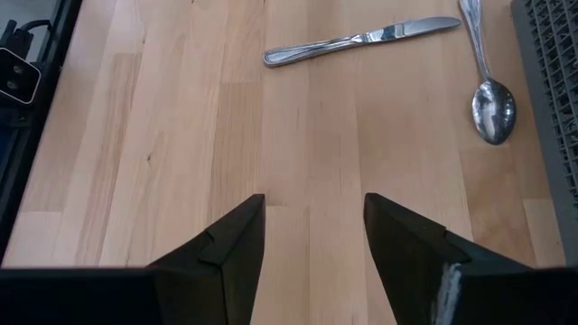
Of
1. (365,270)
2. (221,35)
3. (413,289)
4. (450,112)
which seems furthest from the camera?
(221,35)

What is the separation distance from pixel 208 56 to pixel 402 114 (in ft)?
0.71

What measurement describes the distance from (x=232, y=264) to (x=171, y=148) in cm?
25.2

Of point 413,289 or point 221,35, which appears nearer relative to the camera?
point 413,289

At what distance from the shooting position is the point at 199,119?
0.987 feet

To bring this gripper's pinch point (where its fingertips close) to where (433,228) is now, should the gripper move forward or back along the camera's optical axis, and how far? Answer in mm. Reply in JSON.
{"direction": "back", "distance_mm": 34}

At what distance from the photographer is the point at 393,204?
0.312 feet

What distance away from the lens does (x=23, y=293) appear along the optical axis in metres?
0.03

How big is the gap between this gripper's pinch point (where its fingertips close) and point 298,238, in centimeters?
15.8

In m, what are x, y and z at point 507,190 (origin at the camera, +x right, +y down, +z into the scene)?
(0.196, 0.027, 0.260)

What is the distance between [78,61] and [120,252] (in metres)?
0.23

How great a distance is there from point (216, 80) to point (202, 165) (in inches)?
3.74

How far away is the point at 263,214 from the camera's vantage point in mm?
100

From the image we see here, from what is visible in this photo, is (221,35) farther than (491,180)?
Yes

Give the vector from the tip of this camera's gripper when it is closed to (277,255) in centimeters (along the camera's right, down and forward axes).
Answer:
(-2.0, 6.5, 14.7)

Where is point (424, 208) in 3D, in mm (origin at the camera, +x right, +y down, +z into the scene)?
(121, 43, 260)

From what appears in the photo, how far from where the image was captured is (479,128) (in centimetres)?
27.6

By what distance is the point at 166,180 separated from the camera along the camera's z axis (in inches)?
11.16

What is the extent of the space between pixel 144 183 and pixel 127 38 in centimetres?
18.1

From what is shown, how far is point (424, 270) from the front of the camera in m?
0.07

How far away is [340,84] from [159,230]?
0.745 feet

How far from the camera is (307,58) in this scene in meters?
0.32

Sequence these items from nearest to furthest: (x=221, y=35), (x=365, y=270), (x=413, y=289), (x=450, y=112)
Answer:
(x=413, y=289)
(x=365, y=270)
(x=450, y=112)
(x=221, y=35)

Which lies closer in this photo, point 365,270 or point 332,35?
point 365,270

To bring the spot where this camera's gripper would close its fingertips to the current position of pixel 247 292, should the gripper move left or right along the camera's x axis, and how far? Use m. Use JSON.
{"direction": "left", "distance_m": 0.022}

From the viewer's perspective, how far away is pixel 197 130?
0.975 ft

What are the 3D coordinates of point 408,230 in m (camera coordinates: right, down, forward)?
(0.031, 0.018, 0.074)
